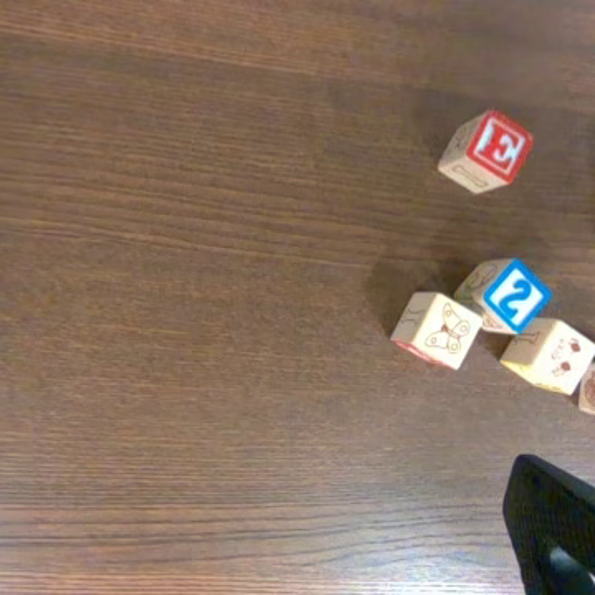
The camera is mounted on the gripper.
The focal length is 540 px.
**is the butterfly block seen at <437, 329> left of the jaws
Write 1 for yes and 0 for no.**
0

**Still short of the butterfly block seen at <437, 329> after the jaws advance 0.25 metres straight ahead? Write 1 for yes and 0 for no.**
0

